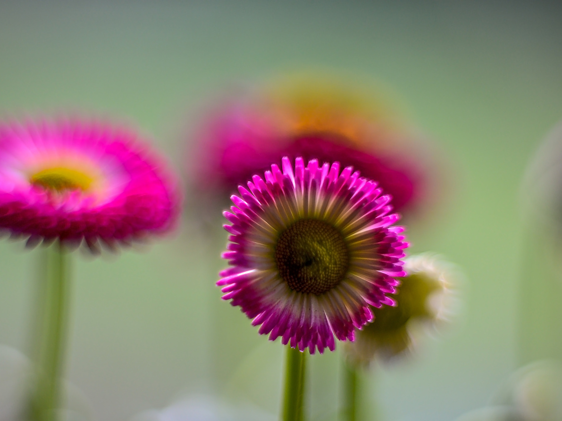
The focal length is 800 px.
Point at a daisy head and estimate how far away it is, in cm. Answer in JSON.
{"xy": [311, 137], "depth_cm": 14.0}
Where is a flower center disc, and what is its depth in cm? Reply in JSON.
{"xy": [312, 256], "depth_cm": 9.1}
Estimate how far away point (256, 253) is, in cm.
9.1
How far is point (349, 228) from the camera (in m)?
0.092
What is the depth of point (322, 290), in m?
0.090
